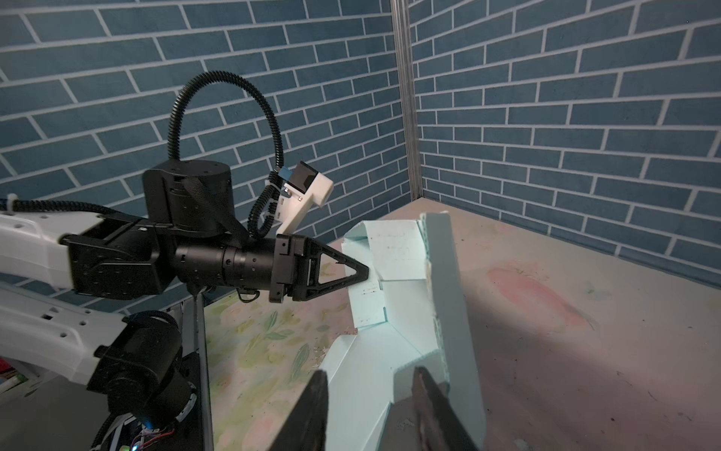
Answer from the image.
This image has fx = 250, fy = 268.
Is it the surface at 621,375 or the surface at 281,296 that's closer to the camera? I'd say the surface at 281,296.
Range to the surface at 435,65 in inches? It's roughly 27.5 inches from the lens.
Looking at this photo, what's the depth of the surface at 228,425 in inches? Estimated at 14.1 inches.
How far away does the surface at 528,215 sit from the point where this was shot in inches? It's 25.1 inches away.
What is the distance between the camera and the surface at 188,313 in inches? Roughly 23.1 inches.
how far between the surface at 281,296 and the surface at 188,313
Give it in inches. About 18.9 inches, straight-line.
